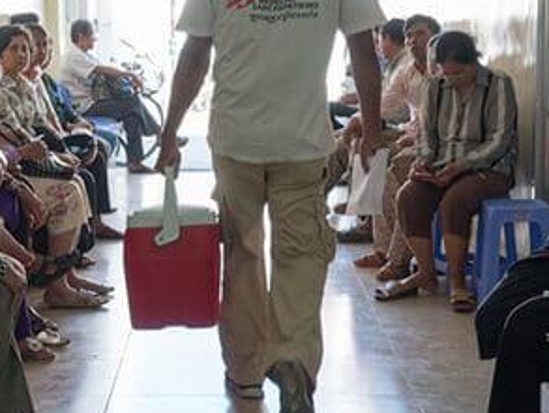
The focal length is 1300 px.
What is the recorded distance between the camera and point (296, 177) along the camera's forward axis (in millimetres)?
3783

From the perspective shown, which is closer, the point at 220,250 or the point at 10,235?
the point at 220,250

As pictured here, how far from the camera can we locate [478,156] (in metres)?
5.53

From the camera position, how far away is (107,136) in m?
8.23

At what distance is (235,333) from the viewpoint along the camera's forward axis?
13.0ft

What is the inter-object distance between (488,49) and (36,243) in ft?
10.4

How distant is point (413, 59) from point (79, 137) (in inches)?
70.1

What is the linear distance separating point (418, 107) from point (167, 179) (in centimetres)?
286

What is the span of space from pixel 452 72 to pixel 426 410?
2.03 meters

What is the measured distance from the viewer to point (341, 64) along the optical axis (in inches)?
578

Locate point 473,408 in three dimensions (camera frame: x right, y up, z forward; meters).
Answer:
(0.60, -0.61, 3.99)

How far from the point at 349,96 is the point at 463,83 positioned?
10.5 feet

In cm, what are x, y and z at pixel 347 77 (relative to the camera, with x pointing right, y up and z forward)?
(56, 98, 996)

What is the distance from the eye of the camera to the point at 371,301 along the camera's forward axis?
5.56m

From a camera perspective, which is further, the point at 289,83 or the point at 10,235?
the point at 10,235

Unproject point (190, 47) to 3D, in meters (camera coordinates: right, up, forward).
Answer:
(-0.25, 0.47, 3.85)

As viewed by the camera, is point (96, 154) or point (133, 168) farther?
point (133, 168)

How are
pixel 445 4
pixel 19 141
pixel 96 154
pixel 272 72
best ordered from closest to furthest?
pixel 272 72 < pixel 19 141 < pixel 96 154 < pixel 445 4

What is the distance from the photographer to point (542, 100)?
6.45 meters

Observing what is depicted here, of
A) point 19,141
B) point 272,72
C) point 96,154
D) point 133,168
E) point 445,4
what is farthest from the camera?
point 133,168

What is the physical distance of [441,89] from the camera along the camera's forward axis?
5.70 metres

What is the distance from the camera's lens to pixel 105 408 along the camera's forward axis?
3960mm

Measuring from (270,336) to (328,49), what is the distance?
870 millimetres
